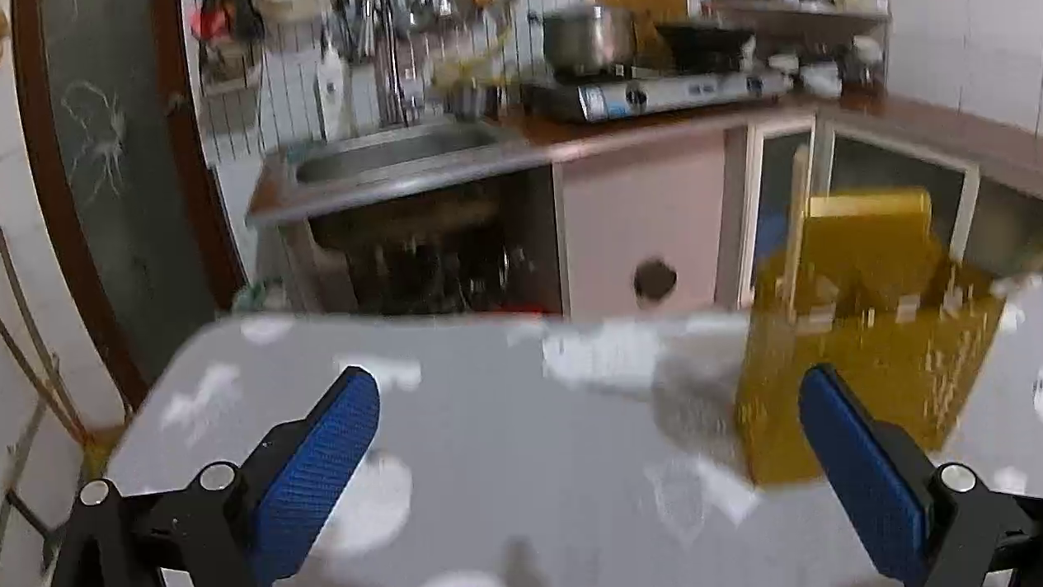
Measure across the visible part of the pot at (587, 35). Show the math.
Real span ≈ 24.3 cm
Opposite edges: (543, 49), (633, 18)
Apparent span = √((633 - 543)² + (49 - 18)²) = 95 px
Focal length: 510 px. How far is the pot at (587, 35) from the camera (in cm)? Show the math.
Depth = focal length · real span / apparent span = 510 · 24.3 / 95 = 130.5 cm
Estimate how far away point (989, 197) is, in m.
1.02
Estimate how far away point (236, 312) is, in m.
1.11
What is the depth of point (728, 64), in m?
1.44
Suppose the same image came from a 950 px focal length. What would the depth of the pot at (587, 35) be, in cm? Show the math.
Depth = focal length · real span / apparent span = 950 · 24.3 / 95 = 243.0 cm
